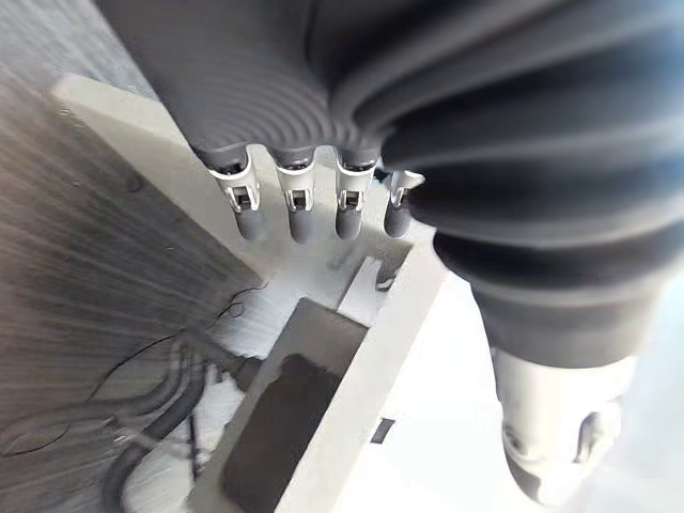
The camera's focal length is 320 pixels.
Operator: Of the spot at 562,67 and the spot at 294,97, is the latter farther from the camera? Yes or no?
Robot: Yes
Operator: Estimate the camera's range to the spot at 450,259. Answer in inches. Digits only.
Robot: 2.9
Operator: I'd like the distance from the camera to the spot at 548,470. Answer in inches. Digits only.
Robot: 6.4
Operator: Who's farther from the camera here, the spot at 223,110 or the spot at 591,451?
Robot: spot at 591,451
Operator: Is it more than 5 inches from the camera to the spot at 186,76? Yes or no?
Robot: No
